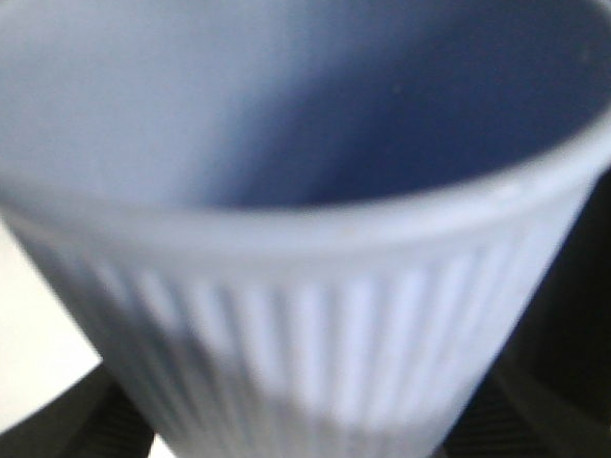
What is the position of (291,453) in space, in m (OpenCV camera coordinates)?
(-0.002, 0.032, 0.072)

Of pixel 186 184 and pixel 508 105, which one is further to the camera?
pixel 186 184

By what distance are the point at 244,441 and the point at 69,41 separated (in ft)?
0.219

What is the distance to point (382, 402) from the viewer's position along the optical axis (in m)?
0.067

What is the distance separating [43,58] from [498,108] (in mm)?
73

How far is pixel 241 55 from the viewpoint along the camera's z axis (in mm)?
103

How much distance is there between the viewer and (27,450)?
68 millimetres

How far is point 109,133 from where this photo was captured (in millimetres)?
90

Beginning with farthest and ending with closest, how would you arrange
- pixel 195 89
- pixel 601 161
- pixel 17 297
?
1. pixel 17 297
2. pixel 195 89
3. pixel 601 161

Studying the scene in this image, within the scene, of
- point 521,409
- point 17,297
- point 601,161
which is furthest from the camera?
point 17,297

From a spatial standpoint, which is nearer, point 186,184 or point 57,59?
point 57,59

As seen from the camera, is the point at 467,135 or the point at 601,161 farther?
the point at 467,135

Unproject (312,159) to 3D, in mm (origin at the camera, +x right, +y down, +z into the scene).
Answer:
(2, -17, 121)

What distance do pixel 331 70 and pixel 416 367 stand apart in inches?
2.72

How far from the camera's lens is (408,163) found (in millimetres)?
109

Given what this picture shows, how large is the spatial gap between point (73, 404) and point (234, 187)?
0.184 ft

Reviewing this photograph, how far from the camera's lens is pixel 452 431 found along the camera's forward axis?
0.076 m

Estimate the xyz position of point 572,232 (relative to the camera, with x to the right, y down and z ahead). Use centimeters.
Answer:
(16.9, 0.2, 32.5)

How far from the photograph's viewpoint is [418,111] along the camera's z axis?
0.104 metres

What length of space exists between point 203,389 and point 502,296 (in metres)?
0.039

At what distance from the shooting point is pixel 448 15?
3.58 inches

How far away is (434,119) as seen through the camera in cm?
10.1

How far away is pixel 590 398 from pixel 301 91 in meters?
0.281
